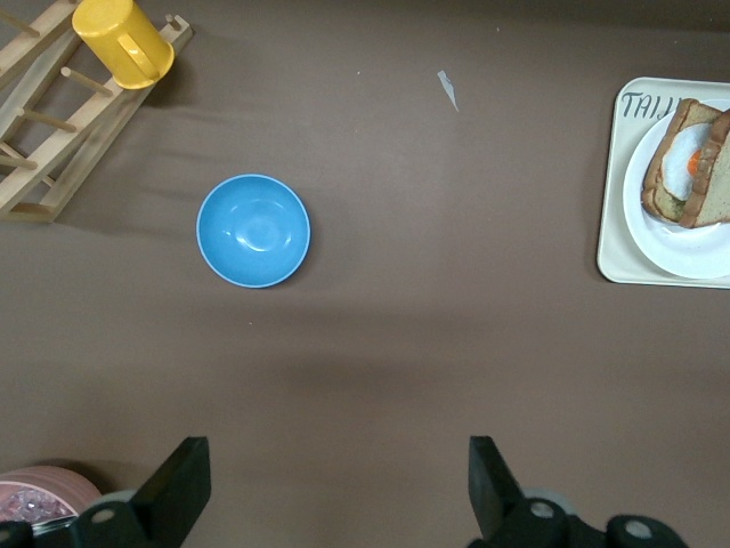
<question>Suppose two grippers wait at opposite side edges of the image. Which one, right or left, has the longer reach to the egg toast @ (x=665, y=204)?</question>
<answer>left</answer>
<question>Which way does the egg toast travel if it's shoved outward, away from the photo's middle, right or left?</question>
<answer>right</answer>
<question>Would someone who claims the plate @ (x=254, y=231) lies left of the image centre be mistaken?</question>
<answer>no</answer>
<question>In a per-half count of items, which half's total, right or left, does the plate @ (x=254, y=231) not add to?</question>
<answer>right</answer>
